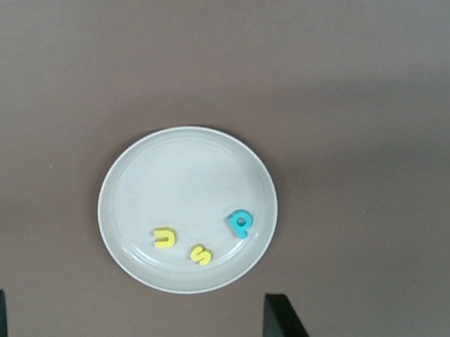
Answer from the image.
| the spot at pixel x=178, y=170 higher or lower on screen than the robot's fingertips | higher |
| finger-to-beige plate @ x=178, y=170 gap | 0.333m |
